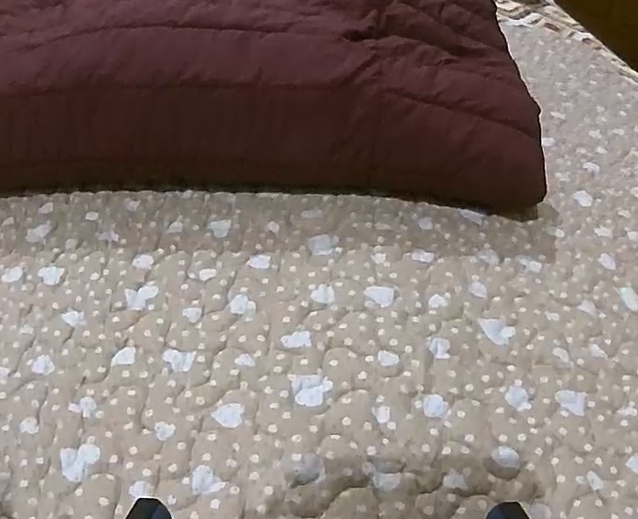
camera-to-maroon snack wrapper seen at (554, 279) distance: not in view
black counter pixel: no black counter in view
folded maroon quilted jacket (x, y): (200, 97)
spatial distance the spot at (600, 340) to the spotted brown bedspread seen at (338, 353): 13.4 cm
